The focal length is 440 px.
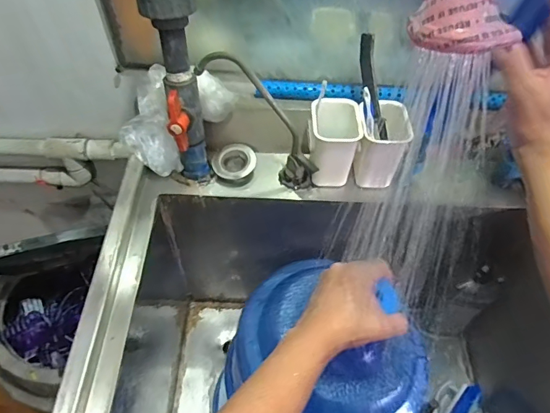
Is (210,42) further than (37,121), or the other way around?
(37,121)

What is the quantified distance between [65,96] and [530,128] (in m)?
0.76

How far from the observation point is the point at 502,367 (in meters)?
0.89

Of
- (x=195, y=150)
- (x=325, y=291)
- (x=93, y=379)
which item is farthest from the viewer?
(x=195, y=150)

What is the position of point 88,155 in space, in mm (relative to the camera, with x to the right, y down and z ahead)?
(-367, -100, 859)

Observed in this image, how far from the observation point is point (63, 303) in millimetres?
885

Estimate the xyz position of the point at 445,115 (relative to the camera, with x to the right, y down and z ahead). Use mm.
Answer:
(267, -142, 682)

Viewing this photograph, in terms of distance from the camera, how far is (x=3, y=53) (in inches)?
29.56

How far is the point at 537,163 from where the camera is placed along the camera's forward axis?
14.71 inches

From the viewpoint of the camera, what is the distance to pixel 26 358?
2.750 feet

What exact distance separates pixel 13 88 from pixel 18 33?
14.1 centimetres

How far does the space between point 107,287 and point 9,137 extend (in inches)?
20.81

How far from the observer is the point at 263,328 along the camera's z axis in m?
0.55

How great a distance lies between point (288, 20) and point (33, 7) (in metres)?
0.38

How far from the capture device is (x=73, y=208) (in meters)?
1.06

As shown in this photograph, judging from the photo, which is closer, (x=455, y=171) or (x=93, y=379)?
(x=93, y=379)

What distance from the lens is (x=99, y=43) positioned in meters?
0.71

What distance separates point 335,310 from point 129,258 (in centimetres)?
31.6

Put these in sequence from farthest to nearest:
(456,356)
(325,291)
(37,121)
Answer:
1. (456,356)
2. (37,121)
3. (325,291)

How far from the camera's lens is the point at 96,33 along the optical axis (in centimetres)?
69.5

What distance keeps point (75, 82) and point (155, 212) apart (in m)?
0.30

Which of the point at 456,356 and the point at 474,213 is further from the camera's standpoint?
the point at 456,356

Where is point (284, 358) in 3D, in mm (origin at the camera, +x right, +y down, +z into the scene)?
(9, 141, 404)
